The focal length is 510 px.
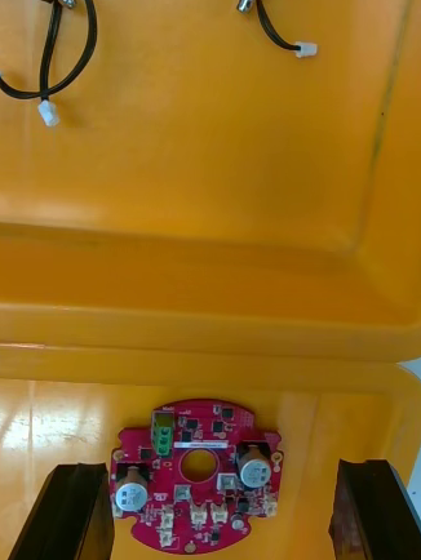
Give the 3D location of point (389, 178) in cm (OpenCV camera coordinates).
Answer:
(7.8, -4.4, 21.5)

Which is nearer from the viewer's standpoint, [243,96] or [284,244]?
[243,96]

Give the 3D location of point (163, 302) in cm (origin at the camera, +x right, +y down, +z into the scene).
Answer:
(-1.7, 0.8, 18.2)

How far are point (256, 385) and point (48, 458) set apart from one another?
142 mm

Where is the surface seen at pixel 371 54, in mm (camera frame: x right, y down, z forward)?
(68, -95, 205)

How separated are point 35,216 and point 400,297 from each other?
0.518 feet

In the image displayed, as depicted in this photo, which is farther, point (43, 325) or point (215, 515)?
point (215, 515)

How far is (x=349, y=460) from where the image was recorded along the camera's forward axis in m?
0.239

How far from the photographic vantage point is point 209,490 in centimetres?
28.2

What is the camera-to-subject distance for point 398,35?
0.202 meters

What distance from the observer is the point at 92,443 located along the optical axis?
273 millimetres

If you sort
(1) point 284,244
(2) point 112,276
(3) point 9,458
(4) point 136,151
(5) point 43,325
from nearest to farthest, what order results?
(5) point 43,325 → (2) point 112,276 → (4) point 136,151 → (1) point 284,244 → (3) point 9,458

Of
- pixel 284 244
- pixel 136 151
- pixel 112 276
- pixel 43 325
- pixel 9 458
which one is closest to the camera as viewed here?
pixel 43 325

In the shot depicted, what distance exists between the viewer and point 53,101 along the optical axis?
20.5cm

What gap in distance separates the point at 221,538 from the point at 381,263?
7.00 inches

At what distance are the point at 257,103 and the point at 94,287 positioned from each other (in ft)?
0.336

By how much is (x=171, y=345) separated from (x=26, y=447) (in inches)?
5.33

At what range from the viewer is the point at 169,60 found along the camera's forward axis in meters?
0.202

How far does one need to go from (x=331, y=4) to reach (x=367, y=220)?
9.5 centimetres

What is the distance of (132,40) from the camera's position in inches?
7.78

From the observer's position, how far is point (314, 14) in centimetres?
19.8

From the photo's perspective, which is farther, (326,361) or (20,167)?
(20,167)

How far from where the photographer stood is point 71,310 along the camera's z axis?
0.569ft
